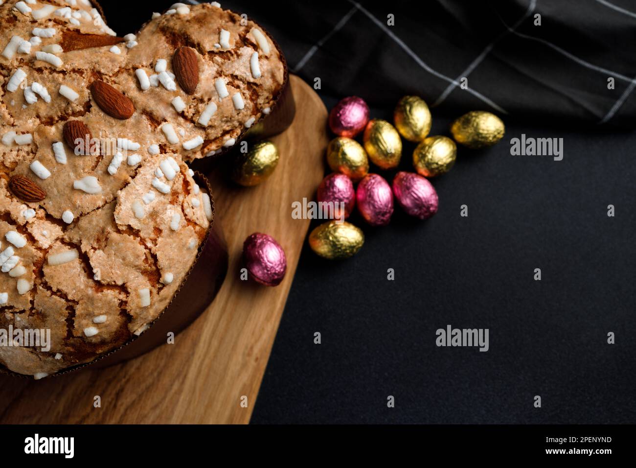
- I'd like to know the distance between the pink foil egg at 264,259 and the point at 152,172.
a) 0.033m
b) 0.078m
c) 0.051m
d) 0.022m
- b) 0.078m
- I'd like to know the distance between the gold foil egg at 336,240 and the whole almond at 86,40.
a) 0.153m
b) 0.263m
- a) 0.153m
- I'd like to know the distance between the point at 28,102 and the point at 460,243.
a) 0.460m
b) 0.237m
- b) 0.237m
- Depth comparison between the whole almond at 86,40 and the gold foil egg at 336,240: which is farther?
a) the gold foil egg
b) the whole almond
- a) the gold foil egg
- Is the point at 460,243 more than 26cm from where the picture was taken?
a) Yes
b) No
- a) Yes
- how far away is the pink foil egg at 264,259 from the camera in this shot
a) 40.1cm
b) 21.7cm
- a) 40.1cm
